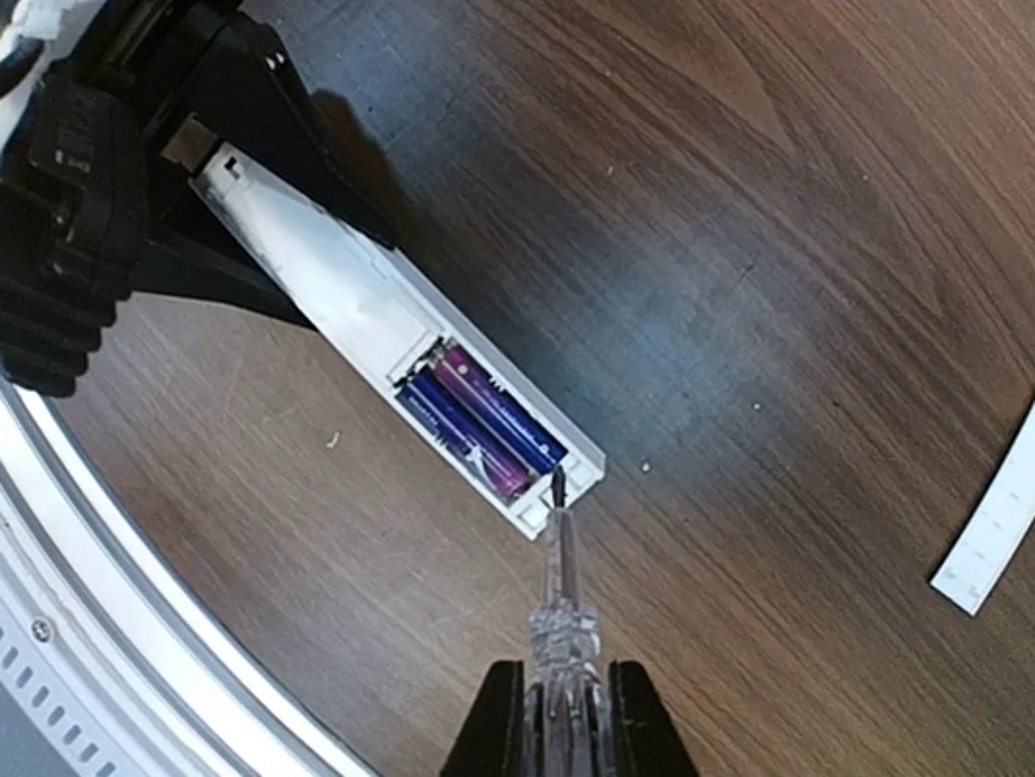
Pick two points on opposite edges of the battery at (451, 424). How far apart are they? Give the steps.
Physical span ≈ 4.4 cm
Endpoints: (407, 381), (520, 492)
Span in the image = √((520 − 407)² + (492 − 381)²) = 158 px
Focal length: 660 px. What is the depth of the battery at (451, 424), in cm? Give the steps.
Distance = focal length × physical span / span in the image = 660 × 4.4 / 158 = 18.4 cm
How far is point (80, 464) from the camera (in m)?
0.207
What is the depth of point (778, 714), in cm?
20.9
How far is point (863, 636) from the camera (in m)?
0.211
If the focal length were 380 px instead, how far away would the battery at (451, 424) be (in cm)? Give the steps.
Distance = focal length × physical span / span in the image = 380 × 4.4 / 158 = 10.6 cm
